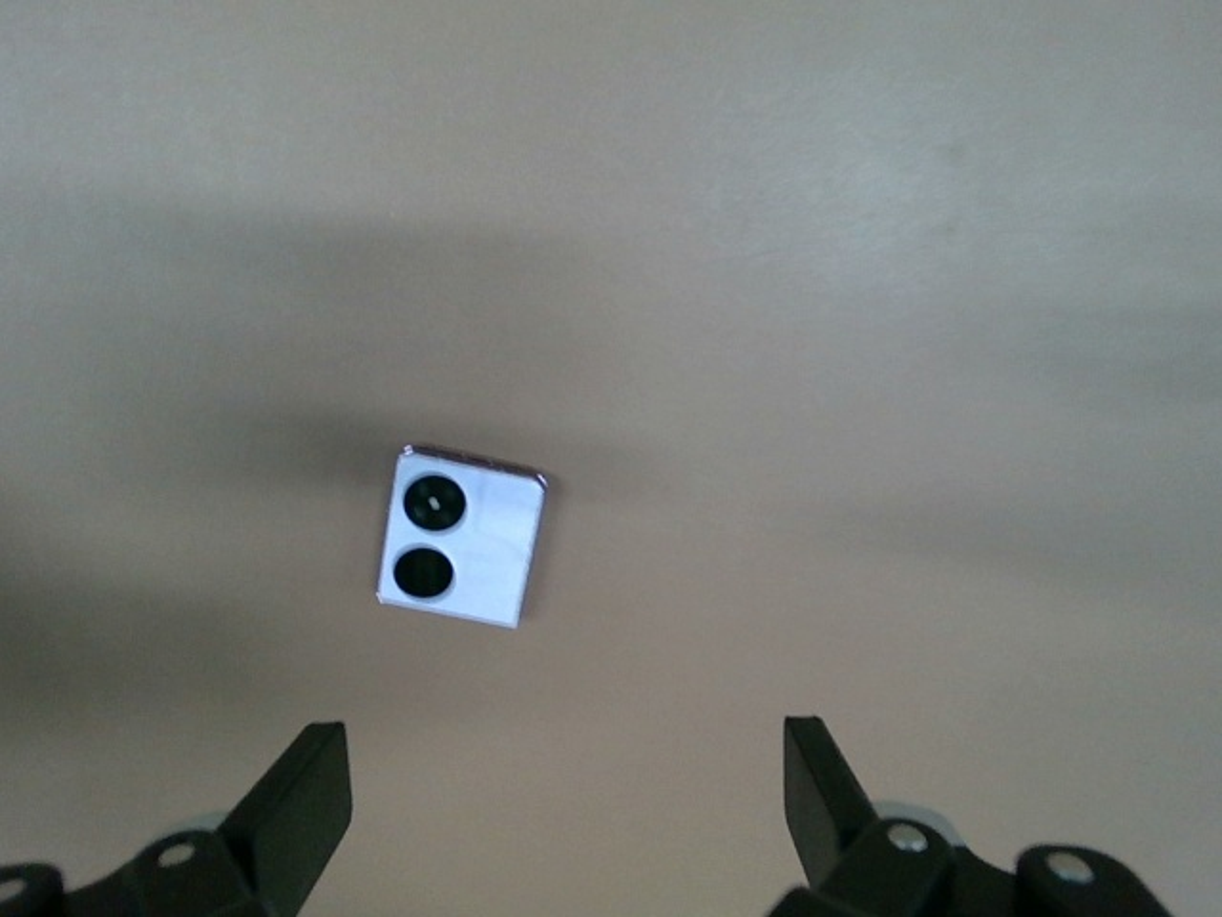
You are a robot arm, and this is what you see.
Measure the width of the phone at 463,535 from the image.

approximately 0.077 m

